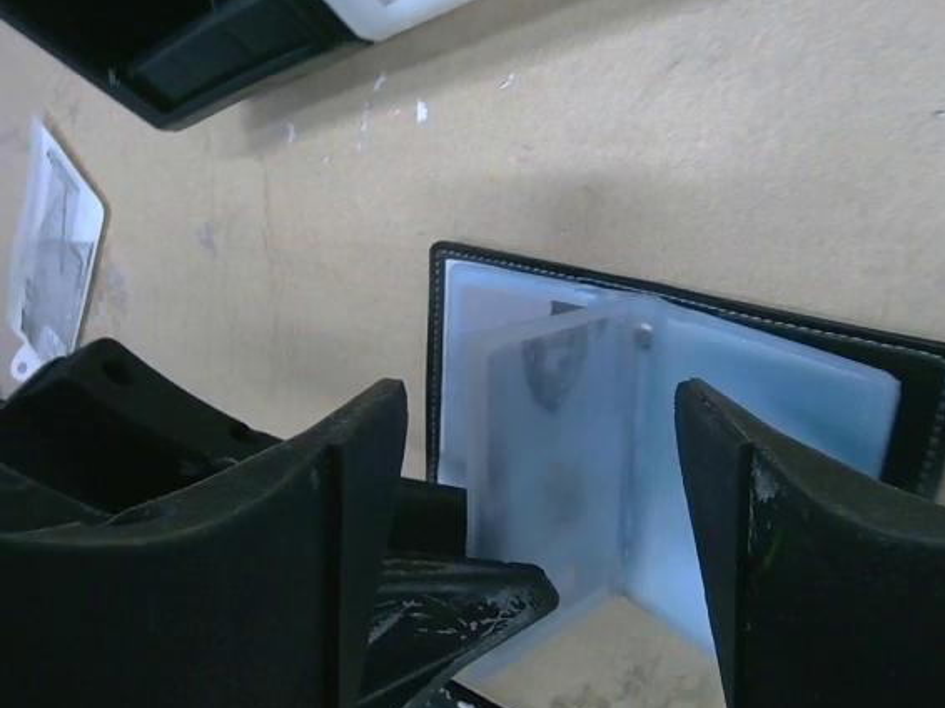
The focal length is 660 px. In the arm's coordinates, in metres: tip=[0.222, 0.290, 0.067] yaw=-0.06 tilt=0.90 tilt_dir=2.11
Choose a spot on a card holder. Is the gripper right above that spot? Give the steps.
Card holder: at (558, 364)
Where the gripper would land: (627, 358)
Gap right in the picture: about -0.009 m
Gap up in the picture: about 0.001 m
Picture right, in the arm's axes = (cos(yaw), sin(yaw)) = (cos(-0.06), sin(-0.06)) = (0.998, -0.060)
Picture up, in the arm's axes = (-sin(yaw), cos(yaw)) = (0.060, 0.998)
Move = gap right * picture right + gap up * picture up = -0.009 * (0.998, -0.060) + 0.001 * (0.060, 0.998) = (-0.009, 0.002) m
Target = tip + move = (0.222, 0.290) + (-0.009, 0.002) = (0.213, 0.292) m
Distance to move = sqrt((-0.009)^2 + 0.002^2) = 0.009 m
Lined up (within 0.02 m)? 0.009 < 0.02, so yes
